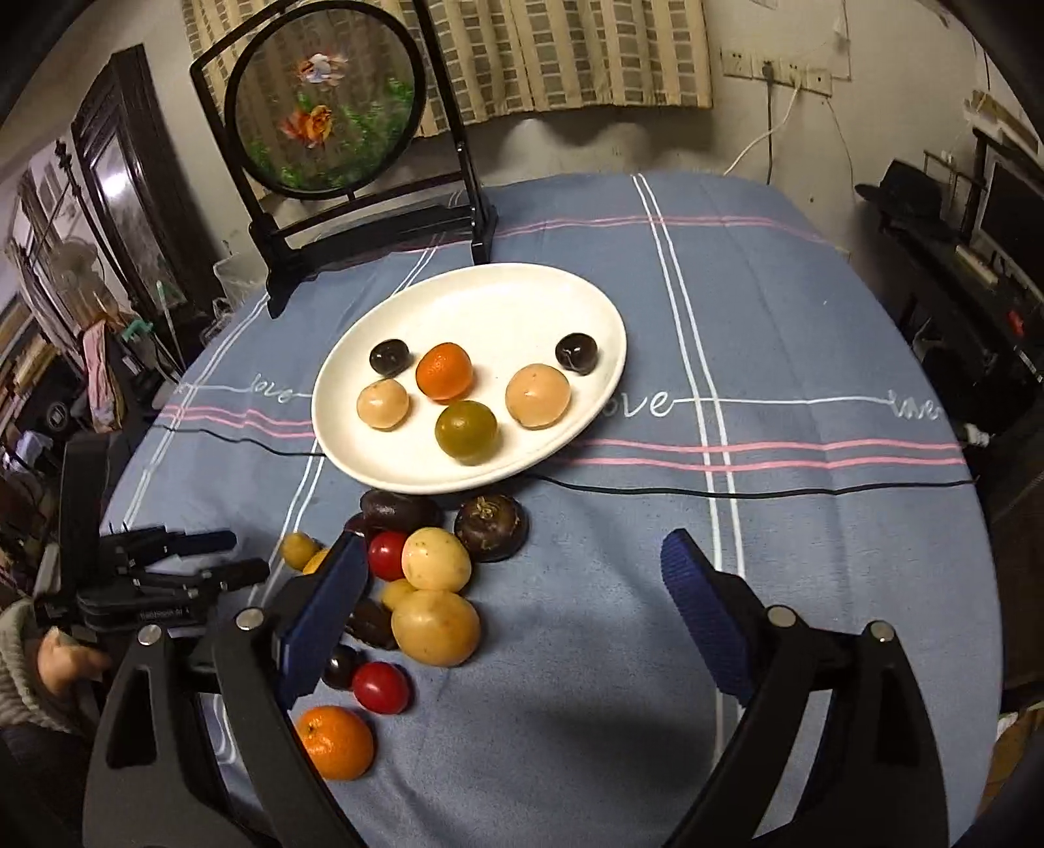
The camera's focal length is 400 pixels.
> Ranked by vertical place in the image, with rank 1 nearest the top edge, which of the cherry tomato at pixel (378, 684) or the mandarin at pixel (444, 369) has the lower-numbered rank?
the mandarin
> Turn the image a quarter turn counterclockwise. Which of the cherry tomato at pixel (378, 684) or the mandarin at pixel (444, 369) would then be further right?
the cherry tomato
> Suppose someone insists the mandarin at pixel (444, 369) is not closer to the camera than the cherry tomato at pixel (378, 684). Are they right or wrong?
right
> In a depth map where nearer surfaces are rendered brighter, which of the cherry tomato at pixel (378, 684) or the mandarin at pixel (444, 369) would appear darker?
the mandarin
